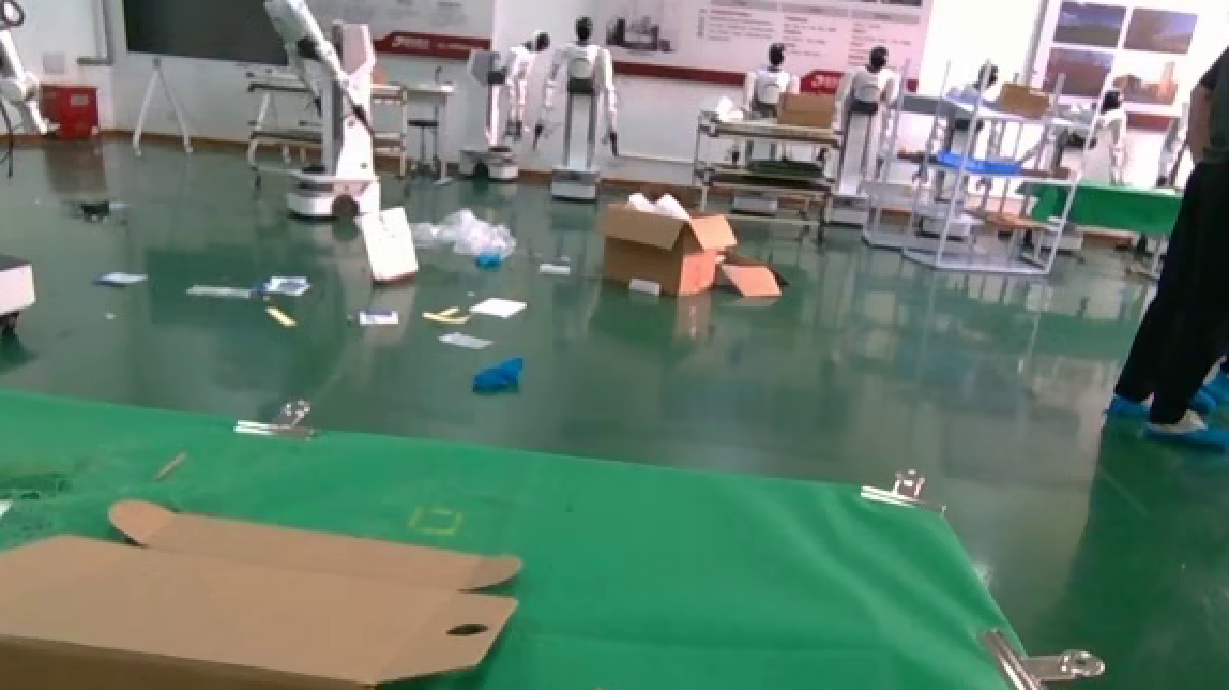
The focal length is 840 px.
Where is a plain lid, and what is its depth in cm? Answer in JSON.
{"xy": [146, 523], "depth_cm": 61.9}
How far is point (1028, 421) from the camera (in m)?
3.27
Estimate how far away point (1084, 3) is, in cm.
543.8
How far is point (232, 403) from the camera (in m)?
2.72
